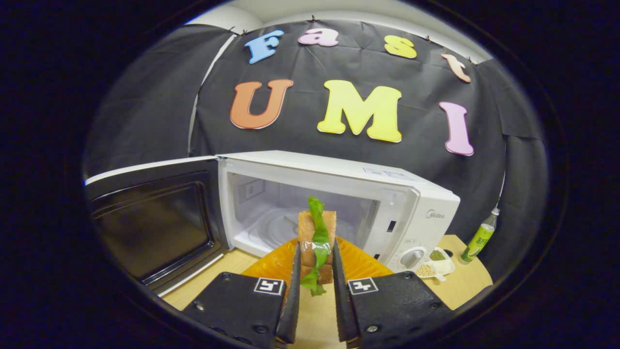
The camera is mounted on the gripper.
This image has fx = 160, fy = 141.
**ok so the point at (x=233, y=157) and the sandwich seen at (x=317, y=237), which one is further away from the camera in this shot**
The point at (x=233, y=157).

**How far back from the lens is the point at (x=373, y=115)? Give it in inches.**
22.2 inches.

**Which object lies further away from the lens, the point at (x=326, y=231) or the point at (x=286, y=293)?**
The point at (x=326, y=231).

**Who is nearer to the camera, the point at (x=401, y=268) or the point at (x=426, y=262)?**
The point at (x=401, y=268).

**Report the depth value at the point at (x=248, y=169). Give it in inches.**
9.6 inches.

